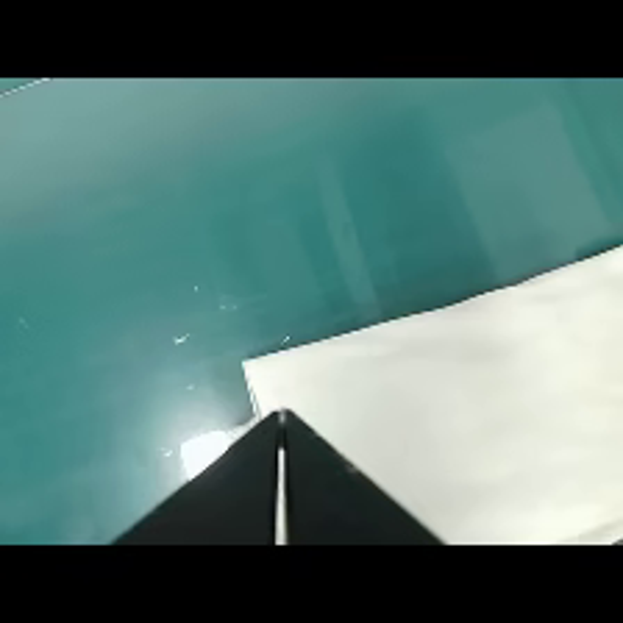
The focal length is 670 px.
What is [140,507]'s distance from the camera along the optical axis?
1.516ft

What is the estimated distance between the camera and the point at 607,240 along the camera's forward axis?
47.5 centimetres

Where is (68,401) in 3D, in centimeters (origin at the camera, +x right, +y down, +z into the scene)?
(-15.9, 5.7, 47.9)

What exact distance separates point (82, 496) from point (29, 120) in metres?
0.29

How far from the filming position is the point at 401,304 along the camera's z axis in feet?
1.57

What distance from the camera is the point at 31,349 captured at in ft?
1.60

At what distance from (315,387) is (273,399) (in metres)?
0.03

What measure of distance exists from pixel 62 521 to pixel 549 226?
0.40 metres

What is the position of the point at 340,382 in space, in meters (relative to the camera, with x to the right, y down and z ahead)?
(0.035, 0.042, 0.466)

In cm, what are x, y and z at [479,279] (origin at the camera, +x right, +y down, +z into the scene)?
(13.5, -3.1, 47.7)

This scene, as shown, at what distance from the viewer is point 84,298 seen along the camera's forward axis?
49.4 cm

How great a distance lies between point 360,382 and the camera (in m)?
0.46

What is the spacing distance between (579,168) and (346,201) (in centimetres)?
17.2

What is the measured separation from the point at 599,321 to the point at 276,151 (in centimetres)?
26.2

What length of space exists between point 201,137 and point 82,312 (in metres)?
0.16

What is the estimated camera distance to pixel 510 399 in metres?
0.45

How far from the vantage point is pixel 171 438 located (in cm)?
47.1

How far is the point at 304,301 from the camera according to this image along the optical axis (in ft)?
1.59
